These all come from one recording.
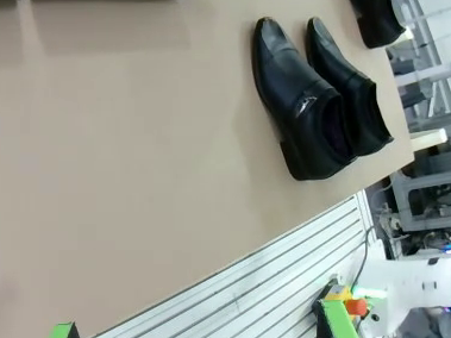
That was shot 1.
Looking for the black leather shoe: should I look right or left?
right
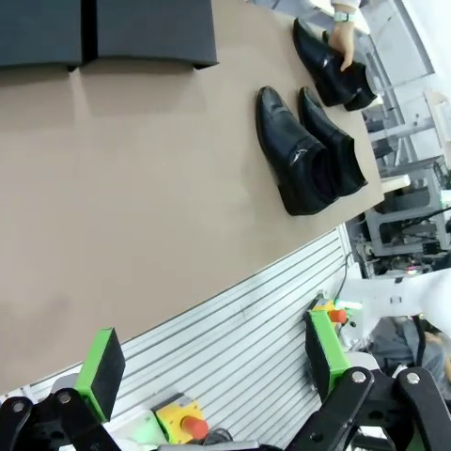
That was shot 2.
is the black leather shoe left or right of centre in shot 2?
right
